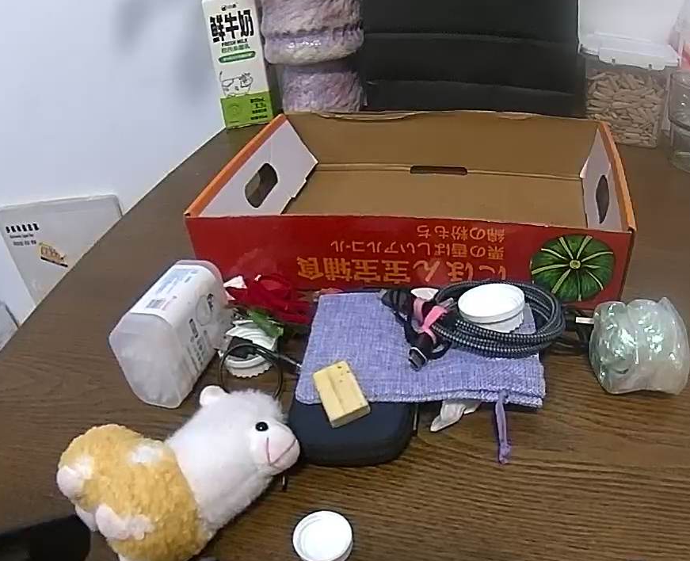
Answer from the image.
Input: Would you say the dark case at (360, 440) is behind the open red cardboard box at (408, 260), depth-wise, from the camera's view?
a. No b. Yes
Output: a
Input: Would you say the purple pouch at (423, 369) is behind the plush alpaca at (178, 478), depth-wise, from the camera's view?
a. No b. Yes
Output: b
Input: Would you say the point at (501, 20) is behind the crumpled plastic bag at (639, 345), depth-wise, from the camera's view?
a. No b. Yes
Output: b
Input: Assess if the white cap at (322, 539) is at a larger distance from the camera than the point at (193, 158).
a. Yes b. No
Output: b
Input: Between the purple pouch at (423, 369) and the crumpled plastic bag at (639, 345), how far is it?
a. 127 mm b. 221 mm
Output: a
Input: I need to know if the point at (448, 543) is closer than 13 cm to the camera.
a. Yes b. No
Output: b
